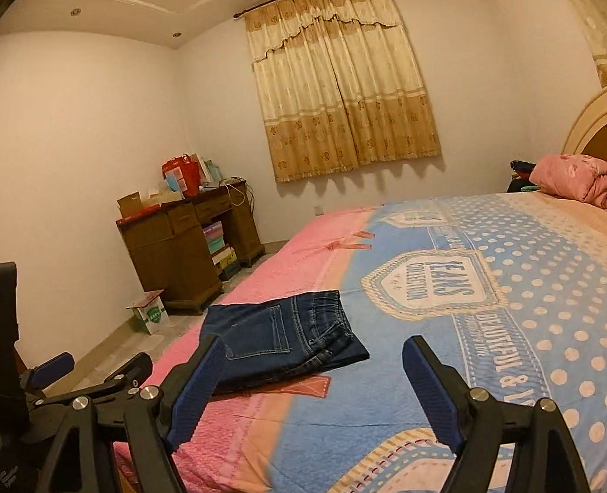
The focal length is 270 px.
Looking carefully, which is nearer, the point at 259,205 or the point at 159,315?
the point at 159,315

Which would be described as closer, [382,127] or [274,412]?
[274,412]

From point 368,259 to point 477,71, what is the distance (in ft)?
7.313

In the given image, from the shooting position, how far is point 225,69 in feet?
7.435

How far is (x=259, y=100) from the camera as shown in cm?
229.1

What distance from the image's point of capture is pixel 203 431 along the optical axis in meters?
0.308

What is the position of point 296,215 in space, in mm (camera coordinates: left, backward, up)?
(66, -2599, 299)

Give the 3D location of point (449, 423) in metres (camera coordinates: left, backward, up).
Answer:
(-0.052, -0.068, -0.062)

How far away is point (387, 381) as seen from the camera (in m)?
0.338

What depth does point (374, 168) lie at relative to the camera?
7.315 feet

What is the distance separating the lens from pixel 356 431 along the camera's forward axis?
270 mm

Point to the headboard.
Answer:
(605, 119)

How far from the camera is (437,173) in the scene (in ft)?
6.766

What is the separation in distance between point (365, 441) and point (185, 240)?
1.755m

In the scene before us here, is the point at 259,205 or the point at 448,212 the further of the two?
the point at 259,205

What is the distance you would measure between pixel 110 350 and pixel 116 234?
87.4 centimetres

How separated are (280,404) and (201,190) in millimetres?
2209

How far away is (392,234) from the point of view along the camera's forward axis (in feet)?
3.114
